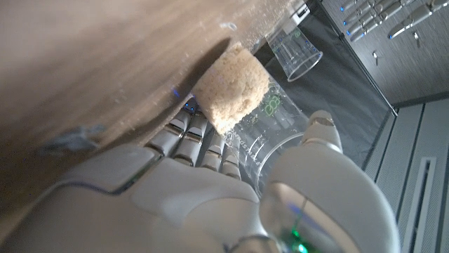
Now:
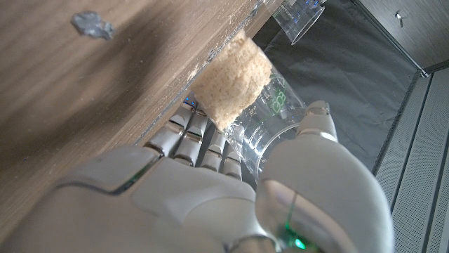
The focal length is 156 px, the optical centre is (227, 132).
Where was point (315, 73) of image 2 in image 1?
[303, 102]
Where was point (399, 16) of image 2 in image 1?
[375, 55]
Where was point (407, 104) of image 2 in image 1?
[379, 138]
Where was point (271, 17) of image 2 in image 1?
[267, 43]
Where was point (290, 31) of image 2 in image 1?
[287, 67]
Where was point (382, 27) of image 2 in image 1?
[363, 66]
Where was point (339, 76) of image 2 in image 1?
[324, 107]
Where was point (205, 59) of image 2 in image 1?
hidden
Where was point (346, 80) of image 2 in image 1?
[330, 111]
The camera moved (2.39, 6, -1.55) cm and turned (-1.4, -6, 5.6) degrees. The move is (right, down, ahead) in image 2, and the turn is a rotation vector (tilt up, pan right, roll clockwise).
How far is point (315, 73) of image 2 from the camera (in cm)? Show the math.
Same point in image 1: (303, 102)
Lens distortion: small, but non-square pixels can throw off triangulation
Estimated depth ≈ 73.3 cm
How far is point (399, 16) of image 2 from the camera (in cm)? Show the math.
Same point in image 1: (375, 55)
Lens distortion: small, but non-square pixels can throw off triangulation
Estimated depth ≈ 145.9 cm
